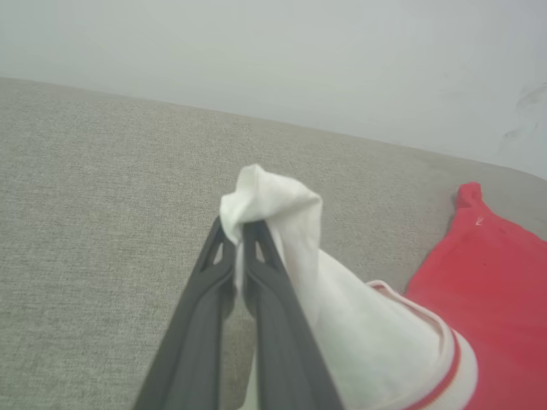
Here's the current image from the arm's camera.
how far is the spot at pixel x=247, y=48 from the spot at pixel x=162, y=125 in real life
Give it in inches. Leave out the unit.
10.9
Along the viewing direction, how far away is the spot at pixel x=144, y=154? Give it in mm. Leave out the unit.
271
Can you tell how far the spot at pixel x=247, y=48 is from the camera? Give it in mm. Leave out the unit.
527
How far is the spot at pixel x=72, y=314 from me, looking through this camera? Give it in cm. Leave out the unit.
15.2
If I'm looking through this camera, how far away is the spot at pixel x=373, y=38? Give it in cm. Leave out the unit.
56.2
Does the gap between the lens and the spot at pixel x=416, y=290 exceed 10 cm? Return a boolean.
True
